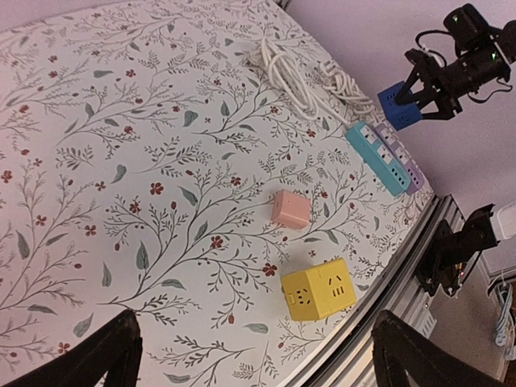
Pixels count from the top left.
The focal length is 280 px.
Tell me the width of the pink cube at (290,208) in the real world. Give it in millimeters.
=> Approximately 52 millimeters.
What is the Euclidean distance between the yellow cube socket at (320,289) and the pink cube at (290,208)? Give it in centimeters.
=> approx 11.1 centimeters
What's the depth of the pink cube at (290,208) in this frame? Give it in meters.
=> Its depth is about 0.346 meters.
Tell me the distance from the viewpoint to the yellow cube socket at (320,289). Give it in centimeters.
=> About 27.7 centimeters from the camera.
